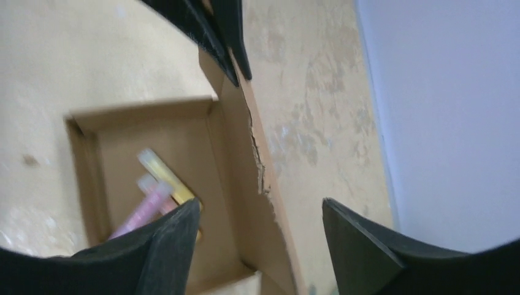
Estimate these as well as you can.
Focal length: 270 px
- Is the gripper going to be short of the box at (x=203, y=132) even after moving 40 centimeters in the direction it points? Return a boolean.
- false
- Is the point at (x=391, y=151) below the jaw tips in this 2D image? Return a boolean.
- false
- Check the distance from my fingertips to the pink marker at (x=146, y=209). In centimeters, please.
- 27.3 centimeters
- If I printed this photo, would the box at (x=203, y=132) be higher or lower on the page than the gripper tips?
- higher
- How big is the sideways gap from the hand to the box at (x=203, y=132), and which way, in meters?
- left 0.100 meters
